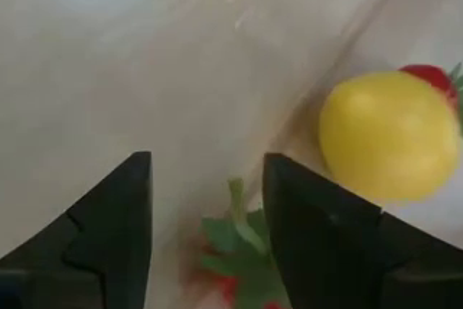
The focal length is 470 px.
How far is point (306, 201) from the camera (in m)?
0.083
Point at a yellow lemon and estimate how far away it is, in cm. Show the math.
Position in the image: (390, 139)
Edge pixels: (321, 139), (459, 133)
Size in the image = sqrt((459 - 321)^2 + (139 - 133)^2) = 138 px
Physical size ≈ 4.5 cm
Depth = focal length * physical size / size in the image = 470 * 4.5 / 138 = 15.3 cm
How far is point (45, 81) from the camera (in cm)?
11.9
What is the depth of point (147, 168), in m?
0.096
